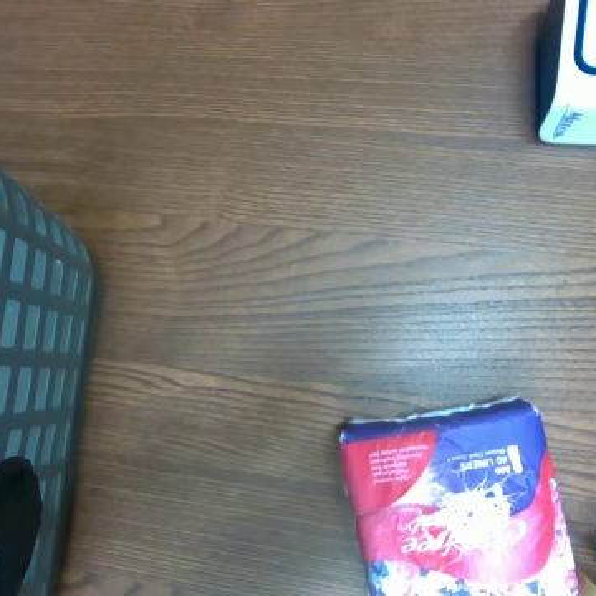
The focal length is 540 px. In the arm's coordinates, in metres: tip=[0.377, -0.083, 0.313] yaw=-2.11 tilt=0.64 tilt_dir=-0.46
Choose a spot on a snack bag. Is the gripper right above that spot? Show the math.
Snack bag: at (451, 485)
Spot straight below the gripper: (334, 417)
Gap right in the image ≈ 0.076 m
Gap up in the image ≈ -0.040 m
Image right, in the arm's axes = (cos(yaw), sin(yaw)) = (cos(-2.11), sin(-2.11)) = (-0.513, -0.858)
Image up, in the arm's axes = (-sin(yaw), cos(yaw)) = (0.858, -0.513)
Move = gap right · image right + gap up · image up = 0.076 · (-0.513, -0.858) + (-0.040) · (0.858, -0.513) = (-0.073, -0.045) m
Goal = tip + move = (0.377, -0.083) + (-0.073, -0.045) = (0.304, -0.128) m
Distance to move = √((-0.073)² + (-0.045)²) = 0.086 m
Lined up (within 0.02 m)? 0.086 ≥ 0.02, so no
